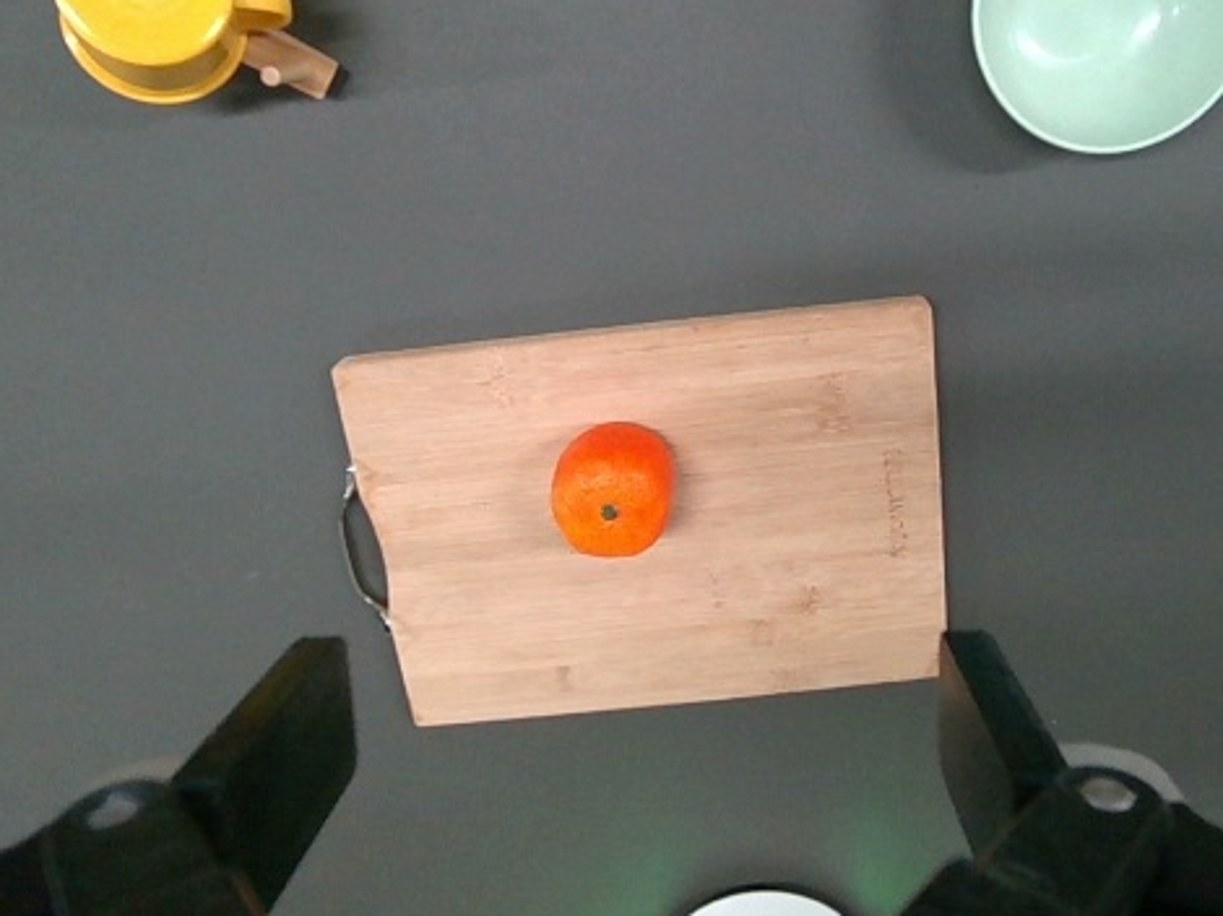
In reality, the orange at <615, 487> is 0.066m wide.
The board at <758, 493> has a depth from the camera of 0.577m.
